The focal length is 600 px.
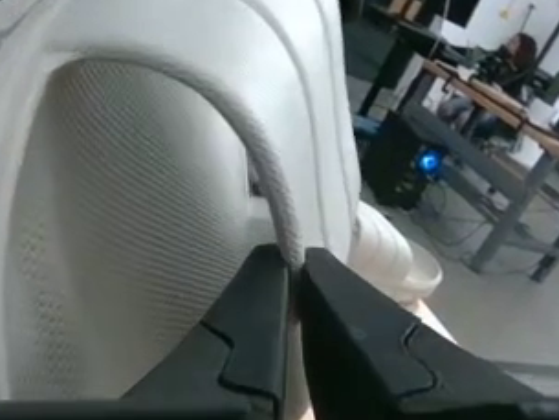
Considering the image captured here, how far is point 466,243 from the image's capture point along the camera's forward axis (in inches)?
143.53

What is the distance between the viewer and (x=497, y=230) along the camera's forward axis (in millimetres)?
3414

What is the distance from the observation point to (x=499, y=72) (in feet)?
12.542

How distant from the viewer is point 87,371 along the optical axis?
13.0 centimetres

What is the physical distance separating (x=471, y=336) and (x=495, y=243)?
33.55 inches

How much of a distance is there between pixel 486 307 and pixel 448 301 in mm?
254

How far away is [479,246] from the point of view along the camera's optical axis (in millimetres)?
3638

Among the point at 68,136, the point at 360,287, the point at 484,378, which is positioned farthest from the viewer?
the point at 68,136

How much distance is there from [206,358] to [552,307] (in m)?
3.744

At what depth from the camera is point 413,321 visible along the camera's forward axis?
0.079m

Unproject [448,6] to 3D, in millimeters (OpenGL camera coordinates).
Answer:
(1144, 1386, -4042)

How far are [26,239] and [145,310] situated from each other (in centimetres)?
3.3

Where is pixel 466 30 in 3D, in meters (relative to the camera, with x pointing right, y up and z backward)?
(1.289, 1.245, -4.126)

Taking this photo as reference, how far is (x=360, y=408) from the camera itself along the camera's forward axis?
0.074 metres

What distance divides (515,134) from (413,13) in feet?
4.009

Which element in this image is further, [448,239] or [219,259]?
[448,239]

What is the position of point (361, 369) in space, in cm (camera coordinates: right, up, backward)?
(1.0, -1.9, -7.2)

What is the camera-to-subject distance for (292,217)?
10.2 cm

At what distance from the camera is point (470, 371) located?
2.64 inches

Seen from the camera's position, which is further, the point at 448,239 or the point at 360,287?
the point at 448,239

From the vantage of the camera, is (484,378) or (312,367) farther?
(312,367)

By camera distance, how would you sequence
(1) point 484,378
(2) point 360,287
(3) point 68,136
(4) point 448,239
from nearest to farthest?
(1) point 484,378 → (2) point 360,287 → (3) point 68,136 → (4) point 448,239
